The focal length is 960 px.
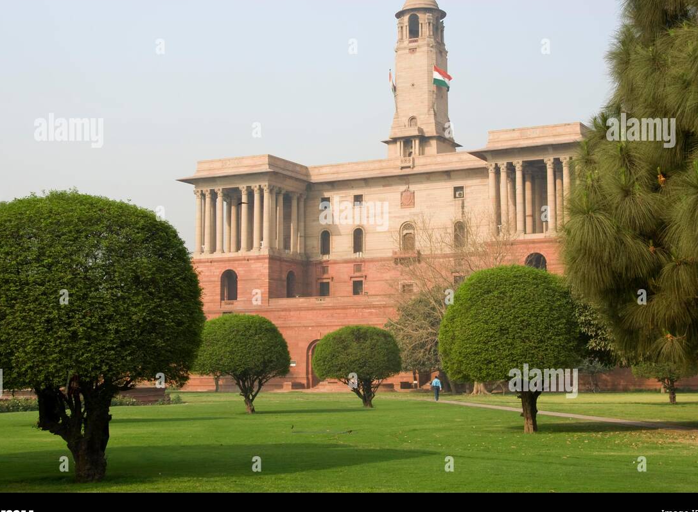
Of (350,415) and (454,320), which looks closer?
(454,320)

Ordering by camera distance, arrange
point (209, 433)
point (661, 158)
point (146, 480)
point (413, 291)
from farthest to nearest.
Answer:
point (413, 291) → point (209, 433) → point (661, 158) → point (146, 480)

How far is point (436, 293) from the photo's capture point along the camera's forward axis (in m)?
58.1

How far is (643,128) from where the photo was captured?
71.7 feet

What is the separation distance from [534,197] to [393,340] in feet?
112

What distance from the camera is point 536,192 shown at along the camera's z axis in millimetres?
75623

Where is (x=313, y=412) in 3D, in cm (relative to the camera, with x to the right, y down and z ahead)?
(-137, 598, 3689)

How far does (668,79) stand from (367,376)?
920 inches

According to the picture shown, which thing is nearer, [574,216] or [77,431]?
[77,431]

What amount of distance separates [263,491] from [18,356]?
13.8ft

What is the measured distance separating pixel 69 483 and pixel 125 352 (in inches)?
89.2

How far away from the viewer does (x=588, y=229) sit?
2170 centimetres

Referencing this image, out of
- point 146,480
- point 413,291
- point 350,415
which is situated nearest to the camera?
point 146,480

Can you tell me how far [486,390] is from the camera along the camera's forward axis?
184 feet

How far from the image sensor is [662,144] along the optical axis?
21.4 metres

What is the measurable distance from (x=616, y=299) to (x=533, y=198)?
176ft

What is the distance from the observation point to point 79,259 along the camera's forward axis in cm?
1471

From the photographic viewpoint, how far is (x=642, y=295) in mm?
22135

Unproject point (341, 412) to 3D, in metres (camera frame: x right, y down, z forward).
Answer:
(-0.30, 6.00, 37.17)

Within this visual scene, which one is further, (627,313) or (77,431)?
(627,313)

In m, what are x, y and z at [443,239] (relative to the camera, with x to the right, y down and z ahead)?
(7.24, -1.23, 73.96)

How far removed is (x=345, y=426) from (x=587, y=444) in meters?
8.48

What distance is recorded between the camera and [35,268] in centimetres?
1464
